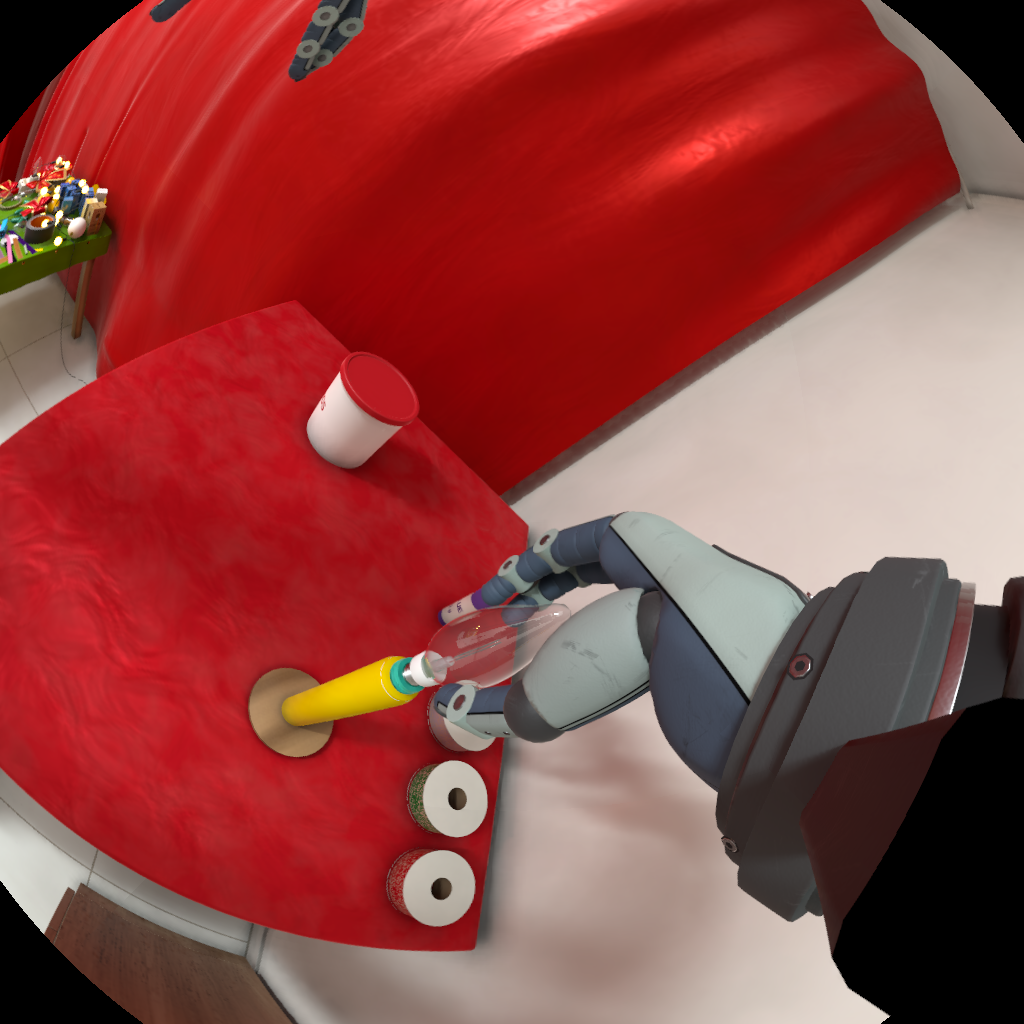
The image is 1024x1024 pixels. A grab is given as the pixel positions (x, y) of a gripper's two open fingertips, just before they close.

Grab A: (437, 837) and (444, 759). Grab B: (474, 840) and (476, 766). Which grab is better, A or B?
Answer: A

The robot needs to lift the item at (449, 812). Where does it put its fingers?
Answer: [[444, 838], [445, 759]]

